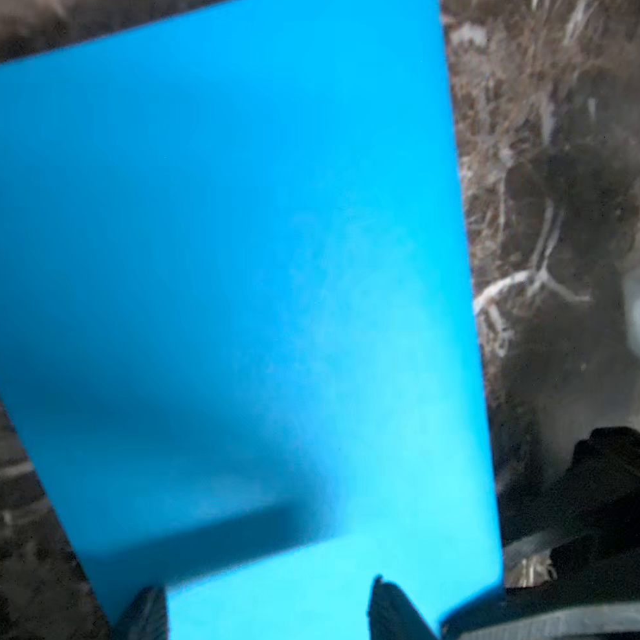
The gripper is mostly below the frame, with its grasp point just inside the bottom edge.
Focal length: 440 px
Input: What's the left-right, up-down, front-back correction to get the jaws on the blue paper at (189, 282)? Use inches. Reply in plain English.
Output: 0.5 in to the left, 2.5 in up and 0.5 in forward, relative to the hand.
